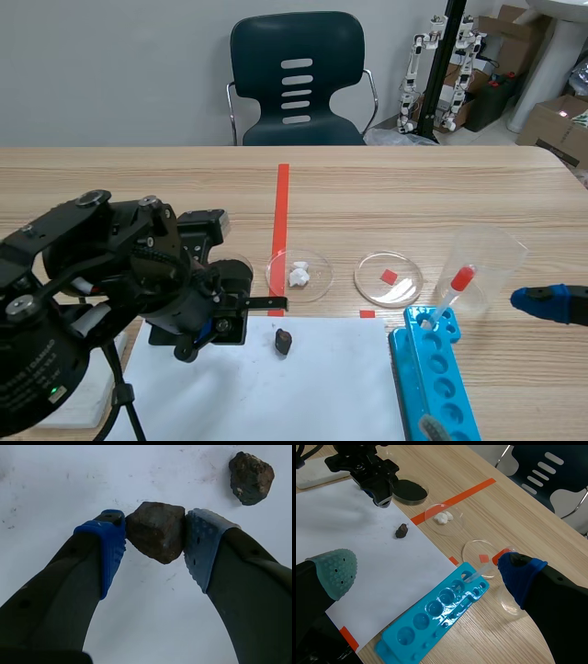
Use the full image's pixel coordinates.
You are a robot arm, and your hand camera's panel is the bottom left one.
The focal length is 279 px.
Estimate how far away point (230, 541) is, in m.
0.107
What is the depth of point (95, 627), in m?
0.180
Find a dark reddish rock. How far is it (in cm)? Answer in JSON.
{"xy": [250, 477], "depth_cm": 13.4}
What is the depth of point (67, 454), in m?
0.135
